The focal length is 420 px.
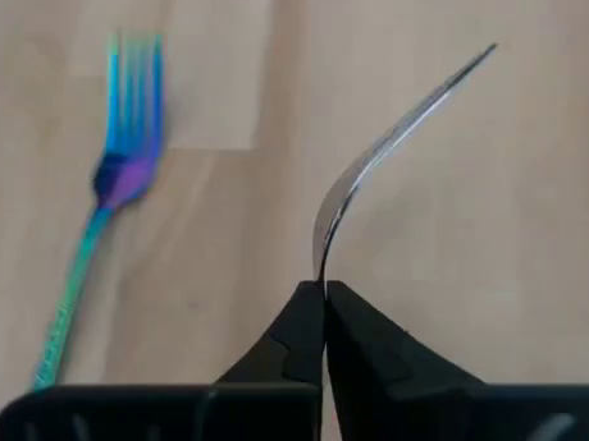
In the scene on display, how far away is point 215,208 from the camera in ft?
0.493

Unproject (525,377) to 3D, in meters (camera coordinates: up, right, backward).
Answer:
(-0.047, 0.068, -0.122)

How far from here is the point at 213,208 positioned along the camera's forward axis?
0.493 feet

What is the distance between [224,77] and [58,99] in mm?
74

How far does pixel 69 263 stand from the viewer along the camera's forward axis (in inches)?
6.03

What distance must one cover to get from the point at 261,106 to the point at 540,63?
0.331ft

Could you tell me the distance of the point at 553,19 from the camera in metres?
0.150

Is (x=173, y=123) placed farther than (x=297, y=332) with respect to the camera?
Yes

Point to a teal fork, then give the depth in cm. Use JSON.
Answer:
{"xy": [118, 160], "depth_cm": 15.8}

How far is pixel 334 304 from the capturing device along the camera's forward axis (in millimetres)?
89

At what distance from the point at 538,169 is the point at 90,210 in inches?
6.33

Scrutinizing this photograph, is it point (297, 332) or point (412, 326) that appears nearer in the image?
point (297, 332)

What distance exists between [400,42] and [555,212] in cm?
8.2

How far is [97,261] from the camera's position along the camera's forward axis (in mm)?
152

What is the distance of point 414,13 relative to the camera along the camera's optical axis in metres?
0.160

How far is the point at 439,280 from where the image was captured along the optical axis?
0.435 feet

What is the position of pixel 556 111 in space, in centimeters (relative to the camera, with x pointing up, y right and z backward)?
(3.7, 8.9, -14.1)

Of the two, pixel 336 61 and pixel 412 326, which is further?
pixel 336 61
